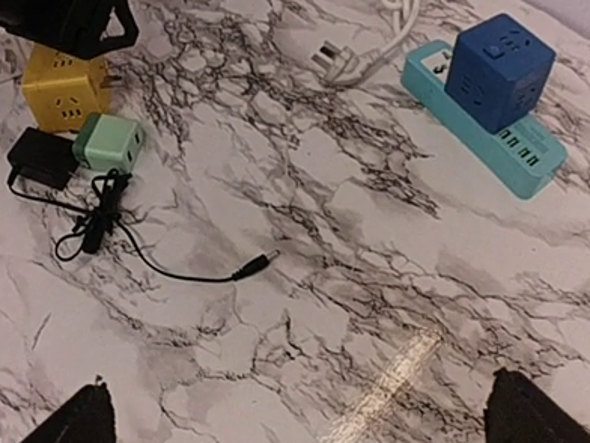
Operator: Determine which of the white plug @ (337,59) and the blue cube socket @ (501,71) is closer to the gripper's fingertips and name it.
Robot: The blue cube socket
Operator: I need the black adapter plug @ (41,160) at the white plug @ (337,59). Do I move it left or right in the picture?
Robot: Right
Operator: Considering only the image, should the teal power strip be slid left or right to align with the gripper?
Robot: Left
